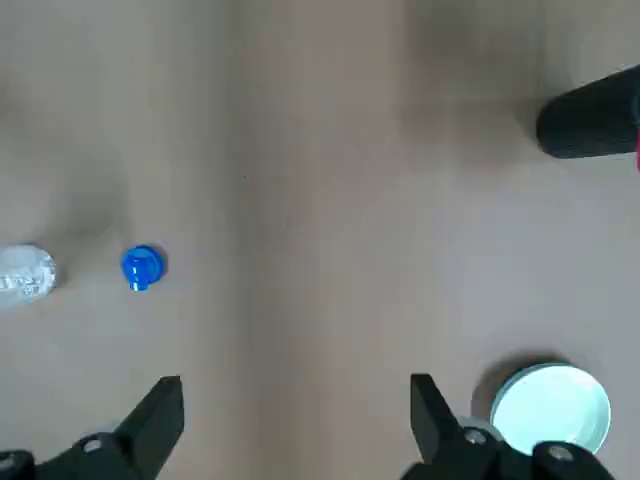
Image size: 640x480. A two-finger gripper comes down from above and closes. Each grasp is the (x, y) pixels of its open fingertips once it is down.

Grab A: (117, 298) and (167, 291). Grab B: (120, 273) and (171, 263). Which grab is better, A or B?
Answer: B

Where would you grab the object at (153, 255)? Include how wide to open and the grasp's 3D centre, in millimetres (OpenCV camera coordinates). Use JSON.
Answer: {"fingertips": [[132, 242], [158, 290]], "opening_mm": 87, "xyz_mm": [-281, 39, 616]}

